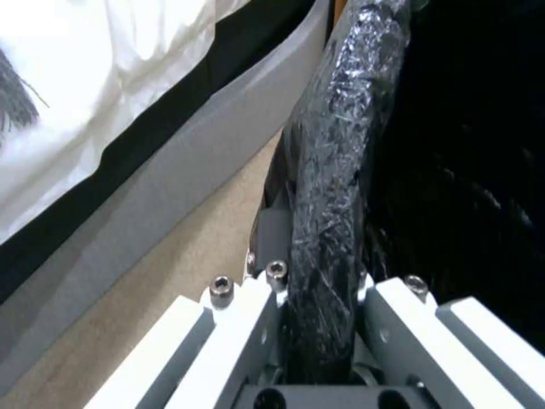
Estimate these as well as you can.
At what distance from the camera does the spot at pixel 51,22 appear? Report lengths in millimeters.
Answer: 312
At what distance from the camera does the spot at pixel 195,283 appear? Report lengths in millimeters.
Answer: 607
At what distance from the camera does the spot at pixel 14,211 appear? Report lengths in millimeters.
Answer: 334
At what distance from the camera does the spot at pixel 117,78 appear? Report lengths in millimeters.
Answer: 398
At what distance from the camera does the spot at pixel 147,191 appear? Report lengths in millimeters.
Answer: 589
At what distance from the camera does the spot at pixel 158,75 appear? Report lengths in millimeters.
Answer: 463
